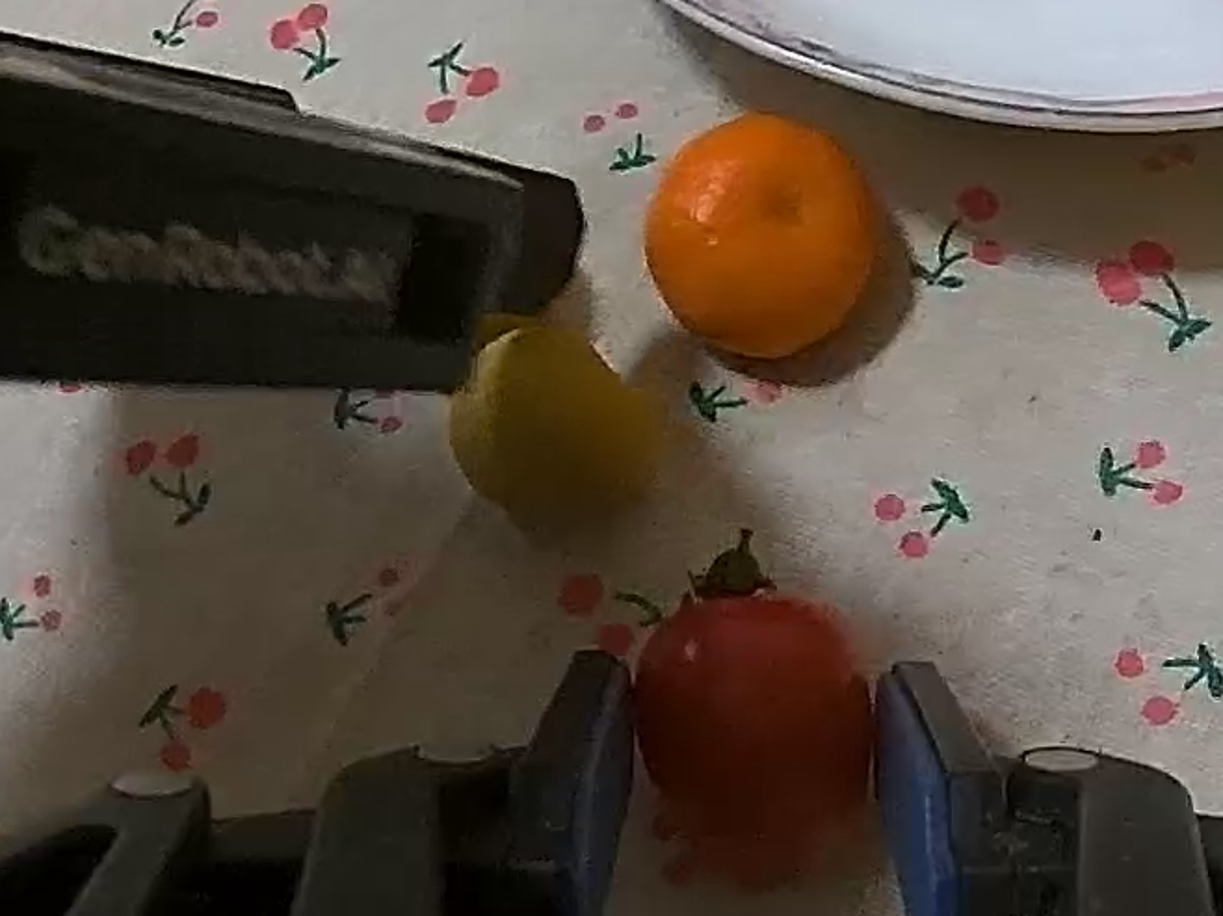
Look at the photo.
Given the cherry tomato at column 748, row 721 and the loose tangerine at column 762, row 233, return the one closer to the camera. Tell me briefly.
=> Should be the cherry tomato.
the cherry tomato at column 748, row 721 how wide
Tell me briefly.
=> Something like 1.1 inches.
Tell me the width of the loose tangerine at column 762, row 233 in the real world. Tell me briefly.
=> About 1.3 inches.
